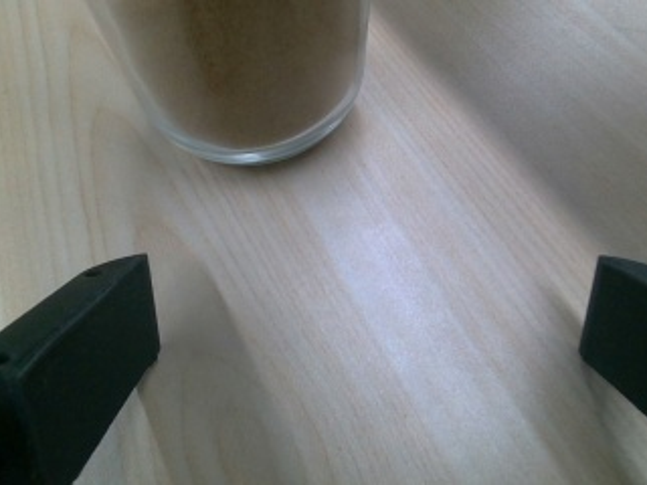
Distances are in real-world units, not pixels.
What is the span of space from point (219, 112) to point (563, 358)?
4.73 inches

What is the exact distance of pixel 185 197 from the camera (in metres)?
0.147

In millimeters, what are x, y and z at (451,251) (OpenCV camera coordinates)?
(40, 3, 136)

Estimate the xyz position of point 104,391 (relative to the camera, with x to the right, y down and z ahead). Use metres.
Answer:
(-0.038, 0.026, 0.077)

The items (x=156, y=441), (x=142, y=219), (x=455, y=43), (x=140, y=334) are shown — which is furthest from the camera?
(x=455, y=43)

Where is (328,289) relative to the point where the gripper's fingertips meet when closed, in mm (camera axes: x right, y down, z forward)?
(-9, 8, 19)

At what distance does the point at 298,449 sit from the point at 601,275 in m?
0.080

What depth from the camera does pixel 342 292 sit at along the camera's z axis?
0.131 meters

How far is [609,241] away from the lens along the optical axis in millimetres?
137

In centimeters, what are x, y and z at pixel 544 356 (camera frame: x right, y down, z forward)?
(6.2, 3.2, 12.1)

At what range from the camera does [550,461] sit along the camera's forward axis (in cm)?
10.9

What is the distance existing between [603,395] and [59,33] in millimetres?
236

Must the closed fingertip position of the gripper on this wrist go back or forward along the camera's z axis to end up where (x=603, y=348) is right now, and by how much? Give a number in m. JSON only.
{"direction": "back", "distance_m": 0.026}

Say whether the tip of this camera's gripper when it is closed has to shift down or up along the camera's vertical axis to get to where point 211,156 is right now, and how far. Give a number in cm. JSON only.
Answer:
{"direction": "up", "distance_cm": 3.5}

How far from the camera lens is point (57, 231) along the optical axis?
0.141m

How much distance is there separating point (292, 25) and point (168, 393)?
3.97 inches

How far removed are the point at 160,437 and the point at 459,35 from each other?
0.183m

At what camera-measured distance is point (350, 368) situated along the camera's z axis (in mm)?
120

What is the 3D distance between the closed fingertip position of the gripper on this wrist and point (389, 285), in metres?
0.022

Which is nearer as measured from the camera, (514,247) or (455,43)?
(514,247)

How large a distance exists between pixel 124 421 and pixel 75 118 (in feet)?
0.368

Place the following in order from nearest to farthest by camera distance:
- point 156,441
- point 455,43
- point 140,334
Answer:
point 140,334, point 156,441, point 455,43

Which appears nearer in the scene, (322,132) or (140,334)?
(140,334)

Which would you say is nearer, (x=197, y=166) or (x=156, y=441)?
(x=156, y=441)

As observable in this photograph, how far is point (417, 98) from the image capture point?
16.5 centimetres

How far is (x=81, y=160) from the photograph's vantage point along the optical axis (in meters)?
0.154

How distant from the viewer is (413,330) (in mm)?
125
